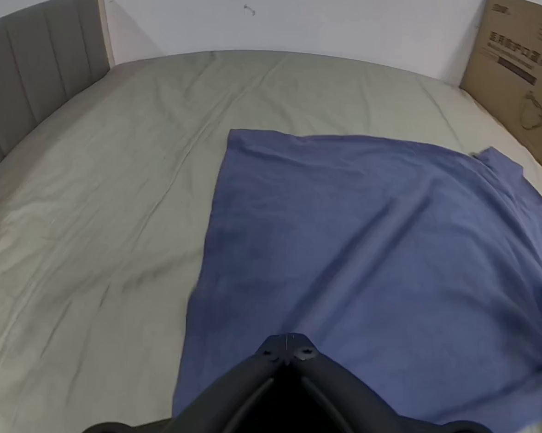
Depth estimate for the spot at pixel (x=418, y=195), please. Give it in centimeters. Its depth is about 32.9 cm.
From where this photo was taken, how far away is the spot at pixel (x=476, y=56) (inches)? Roughly 28.7 in from the viewpoint.
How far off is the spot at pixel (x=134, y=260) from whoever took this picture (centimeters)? 24.6 cm or so.
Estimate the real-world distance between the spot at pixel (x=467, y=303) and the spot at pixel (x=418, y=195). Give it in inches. My estimate is 6.6 in.
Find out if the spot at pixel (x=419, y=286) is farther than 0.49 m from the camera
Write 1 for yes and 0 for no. 0
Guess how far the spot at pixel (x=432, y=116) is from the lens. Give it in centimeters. 53.9 cm or so.
